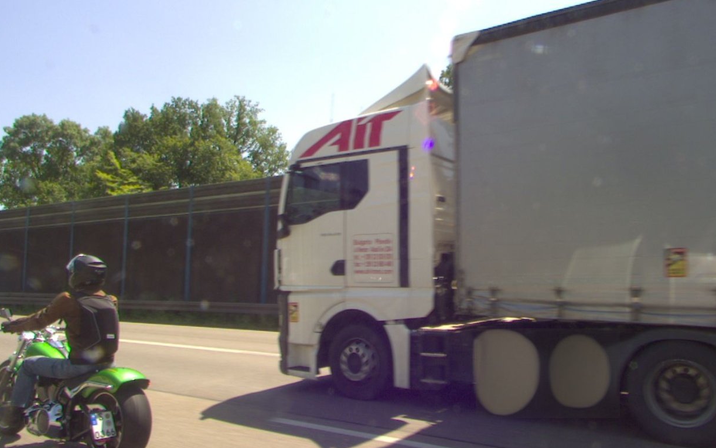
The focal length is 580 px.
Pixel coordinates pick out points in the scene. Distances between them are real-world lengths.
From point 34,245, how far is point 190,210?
1126cm

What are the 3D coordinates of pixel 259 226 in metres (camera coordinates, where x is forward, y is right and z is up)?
(20.26, -3.42, -0.11)

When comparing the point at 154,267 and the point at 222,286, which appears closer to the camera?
the point at 222,286

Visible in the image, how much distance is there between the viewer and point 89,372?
4480 mm

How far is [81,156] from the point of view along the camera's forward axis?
75.6 metres

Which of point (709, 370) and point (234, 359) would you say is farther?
point (234, 359)

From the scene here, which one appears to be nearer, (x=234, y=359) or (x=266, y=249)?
(x=234, y=359)

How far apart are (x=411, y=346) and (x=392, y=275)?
2.75 feet

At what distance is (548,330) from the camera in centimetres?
719

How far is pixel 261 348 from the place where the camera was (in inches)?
483

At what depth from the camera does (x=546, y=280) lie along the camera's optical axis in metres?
5.67

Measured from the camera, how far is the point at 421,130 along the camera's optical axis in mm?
6765

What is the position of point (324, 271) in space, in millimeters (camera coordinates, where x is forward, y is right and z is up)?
(7404, -427, -585)

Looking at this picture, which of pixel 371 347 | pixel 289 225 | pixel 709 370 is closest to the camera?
pixel 709 370

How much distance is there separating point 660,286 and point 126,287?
471 cm

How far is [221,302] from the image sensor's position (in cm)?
1876

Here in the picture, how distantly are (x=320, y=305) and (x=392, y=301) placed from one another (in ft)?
3.62

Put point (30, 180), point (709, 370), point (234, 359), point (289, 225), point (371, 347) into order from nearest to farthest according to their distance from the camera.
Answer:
point (709, 370)
point (371, 347)
point (234, 359)
point (289, 225)
point (30, 180)

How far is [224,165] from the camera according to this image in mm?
57180

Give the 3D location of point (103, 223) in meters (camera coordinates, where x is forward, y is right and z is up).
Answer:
(25.59, -11.05, -0.01)

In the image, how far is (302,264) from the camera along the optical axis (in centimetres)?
762

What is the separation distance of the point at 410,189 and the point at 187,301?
14.8 metres

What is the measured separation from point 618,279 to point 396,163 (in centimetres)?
283
